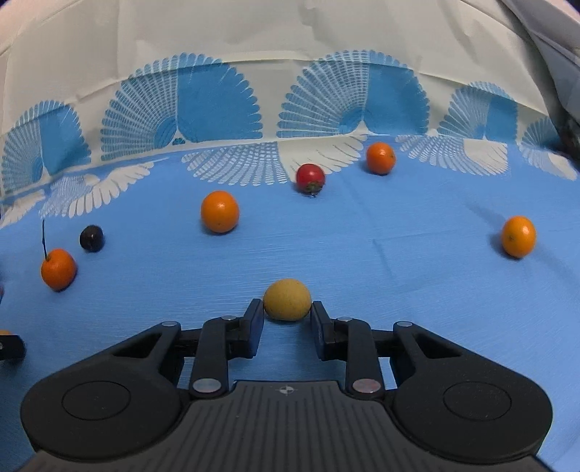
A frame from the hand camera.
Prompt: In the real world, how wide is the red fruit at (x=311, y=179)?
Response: 3.0 cm.

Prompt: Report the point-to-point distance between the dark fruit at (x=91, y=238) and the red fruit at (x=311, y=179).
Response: 23.0 cm.

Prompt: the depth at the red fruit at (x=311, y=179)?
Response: 26.5 cm.

